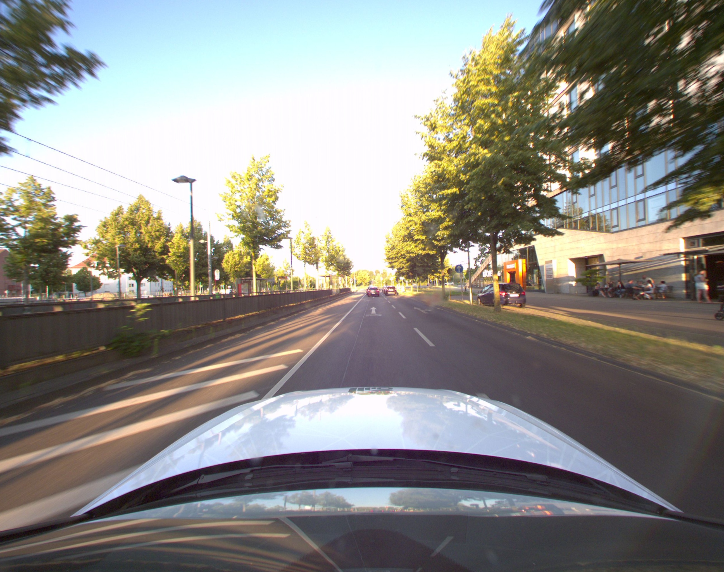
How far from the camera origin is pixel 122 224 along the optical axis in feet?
104

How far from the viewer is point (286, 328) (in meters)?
10.2

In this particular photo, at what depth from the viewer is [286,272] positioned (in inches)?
2104

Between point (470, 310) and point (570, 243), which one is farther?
point (570, 243)

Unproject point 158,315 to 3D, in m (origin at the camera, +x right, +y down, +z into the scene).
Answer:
(-5.16, 0.77, 6.70)

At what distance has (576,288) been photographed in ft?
85.5

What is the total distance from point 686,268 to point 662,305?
5069 mm

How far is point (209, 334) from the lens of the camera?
27.4 ft

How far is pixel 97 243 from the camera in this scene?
102 ft

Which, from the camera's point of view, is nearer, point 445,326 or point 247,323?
point 445,326

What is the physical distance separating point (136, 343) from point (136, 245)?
33.7 meters

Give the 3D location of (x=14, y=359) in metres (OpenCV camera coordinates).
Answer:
(-5.17, 1.09, 3.97)

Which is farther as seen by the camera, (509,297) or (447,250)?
(447,250)

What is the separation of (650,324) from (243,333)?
14.4 m

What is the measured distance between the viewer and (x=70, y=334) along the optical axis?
470 centimetres

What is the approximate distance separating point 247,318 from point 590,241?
27.8m

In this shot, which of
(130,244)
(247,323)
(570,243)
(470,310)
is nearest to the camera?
(247,323)

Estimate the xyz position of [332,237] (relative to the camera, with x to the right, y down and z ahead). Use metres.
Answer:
(-4.27, -5.65, 33.30)

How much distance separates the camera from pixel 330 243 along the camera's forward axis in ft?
107

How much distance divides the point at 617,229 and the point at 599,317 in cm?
1525

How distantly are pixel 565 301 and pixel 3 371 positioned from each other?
974 inches

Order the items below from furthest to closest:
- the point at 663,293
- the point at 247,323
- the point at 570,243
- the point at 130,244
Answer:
the point at 130,244, the point at 570,243, the point at 663,293, the point at 247,323

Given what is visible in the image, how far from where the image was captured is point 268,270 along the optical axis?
42.2 m
